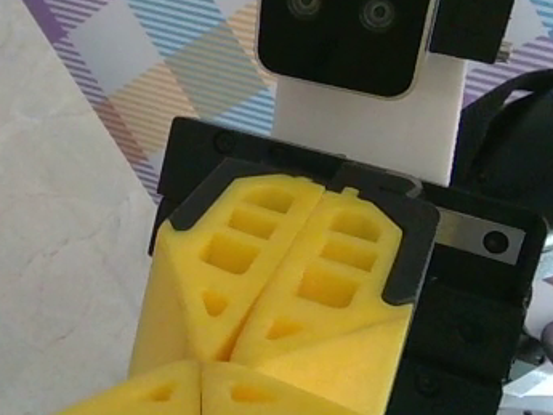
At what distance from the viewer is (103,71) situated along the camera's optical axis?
0.721 meters

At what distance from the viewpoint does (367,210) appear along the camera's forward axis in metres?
0.140

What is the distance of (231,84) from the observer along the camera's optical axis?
27.51 inches

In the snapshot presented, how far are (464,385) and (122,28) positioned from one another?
0.626 meters

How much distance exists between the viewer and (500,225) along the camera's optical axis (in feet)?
0.544

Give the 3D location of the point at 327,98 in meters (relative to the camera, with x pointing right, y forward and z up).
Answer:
(0.013, 0.170, 0.029)

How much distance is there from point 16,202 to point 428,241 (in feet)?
1.499

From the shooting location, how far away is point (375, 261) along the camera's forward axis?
0.125 metres

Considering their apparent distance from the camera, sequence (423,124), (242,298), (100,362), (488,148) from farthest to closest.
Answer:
(100,362) > (488,148) > (423,124) > (242,298)

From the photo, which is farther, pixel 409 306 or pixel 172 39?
pixel 172 39

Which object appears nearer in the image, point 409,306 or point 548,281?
point 409,306

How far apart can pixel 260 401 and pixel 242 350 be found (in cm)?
1.8

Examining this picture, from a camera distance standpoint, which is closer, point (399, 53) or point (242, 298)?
point (242, 298)

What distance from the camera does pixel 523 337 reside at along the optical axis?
0.314 metres

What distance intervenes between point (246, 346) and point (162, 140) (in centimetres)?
66.6

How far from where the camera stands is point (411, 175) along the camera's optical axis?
0.569 feet

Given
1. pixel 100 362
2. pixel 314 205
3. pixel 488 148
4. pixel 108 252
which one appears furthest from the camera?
pixel 108 252

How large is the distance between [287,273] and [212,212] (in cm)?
2.3

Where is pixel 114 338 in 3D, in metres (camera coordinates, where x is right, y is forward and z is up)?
(-0.145, 0.558, -0.117)

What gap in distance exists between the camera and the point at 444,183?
17.2 centimetres

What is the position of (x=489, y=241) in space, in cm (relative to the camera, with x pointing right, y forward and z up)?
(5.3, 16.7, -0.8)

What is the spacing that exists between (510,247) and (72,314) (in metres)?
0.434

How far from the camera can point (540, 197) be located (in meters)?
0.220
